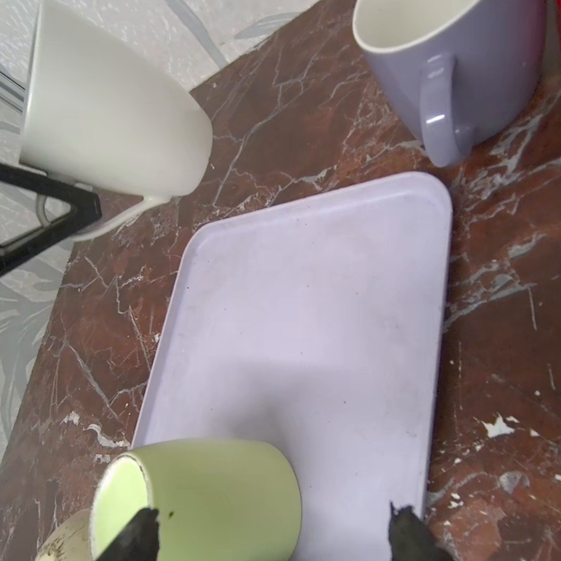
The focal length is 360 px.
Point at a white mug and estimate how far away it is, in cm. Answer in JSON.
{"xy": [109, 110], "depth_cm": 18.8}
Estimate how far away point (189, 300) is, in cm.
37.7
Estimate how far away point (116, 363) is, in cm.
44.6
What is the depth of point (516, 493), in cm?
16.7
